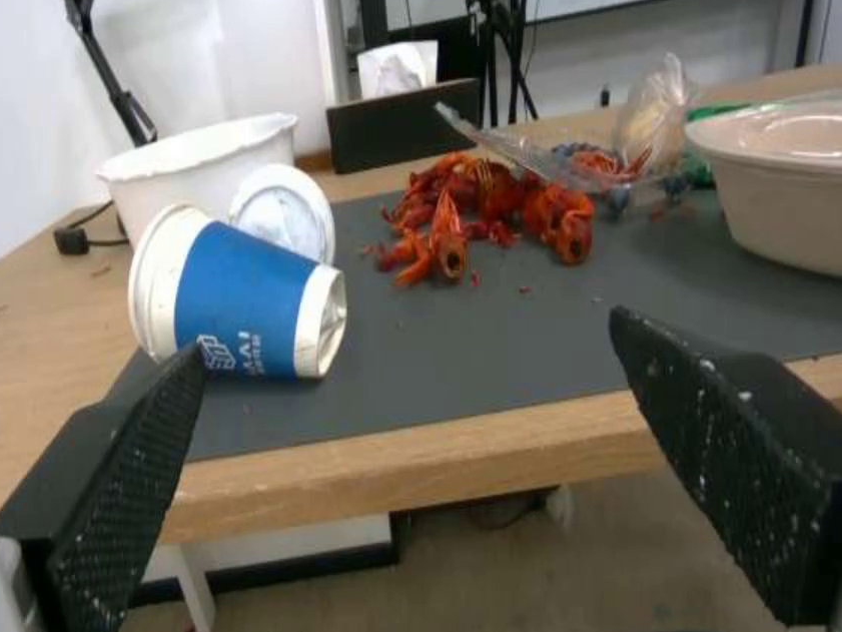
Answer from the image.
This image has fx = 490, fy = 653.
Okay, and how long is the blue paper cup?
I make the blue paper cup about 14.2 centimetres.
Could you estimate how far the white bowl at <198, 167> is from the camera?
I'd estimate 46.1 centimetres.
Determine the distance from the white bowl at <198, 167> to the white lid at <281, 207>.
I'd say 13.5 centimetres.
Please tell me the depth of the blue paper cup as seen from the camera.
Approximately 30.3 centimetres.
